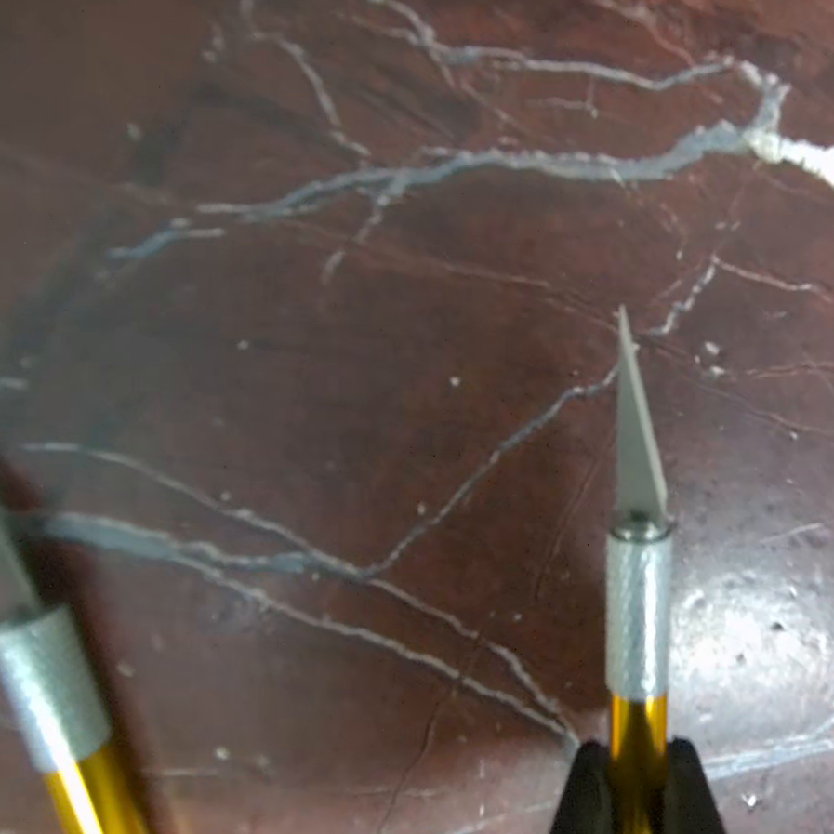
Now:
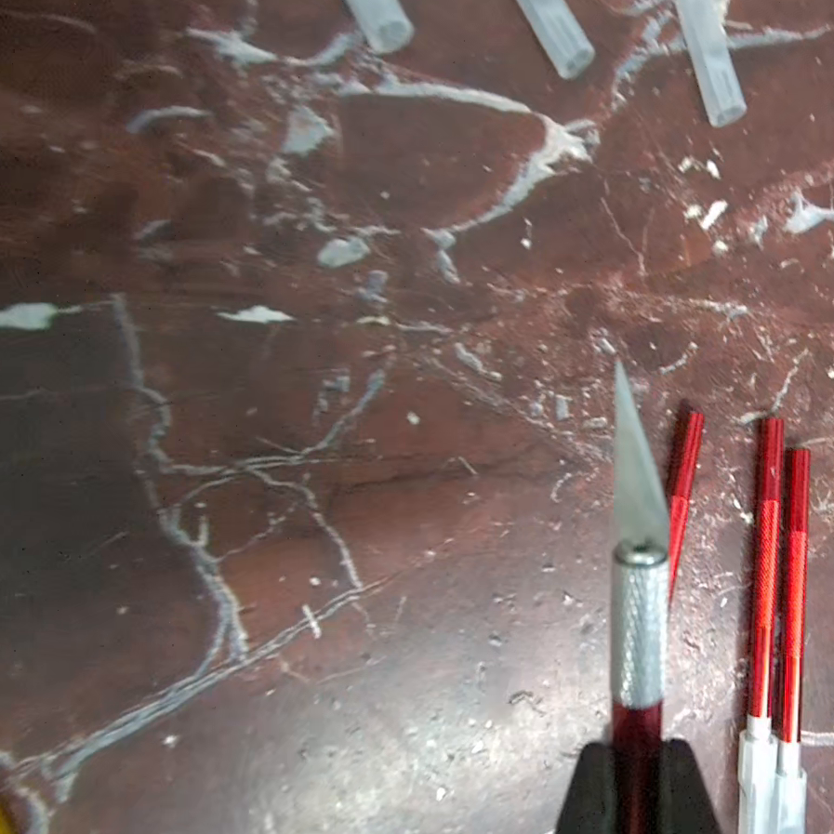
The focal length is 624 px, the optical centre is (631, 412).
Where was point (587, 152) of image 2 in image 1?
out of view
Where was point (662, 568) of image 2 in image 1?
moved
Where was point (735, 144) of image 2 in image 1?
out of view
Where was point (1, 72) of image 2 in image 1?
out of view
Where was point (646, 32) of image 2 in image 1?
out of view
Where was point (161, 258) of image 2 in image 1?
out of view
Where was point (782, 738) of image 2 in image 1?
out of view
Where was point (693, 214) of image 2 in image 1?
out of view
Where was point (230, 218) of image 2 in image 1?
out of view
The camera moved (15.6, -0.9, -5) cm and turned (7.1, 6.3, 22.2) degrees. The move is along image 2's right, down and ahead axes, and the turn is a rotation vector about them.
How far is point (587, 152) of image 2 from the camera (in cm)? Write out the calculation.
In image 1: out of view, so can't triangulate
Depth by eye ≈ 20.0 cm
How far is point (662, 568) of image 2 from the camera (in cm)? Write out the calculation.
In image 1: it moved, so can't triangulate
Depth by eye ≈ 8.4 cm
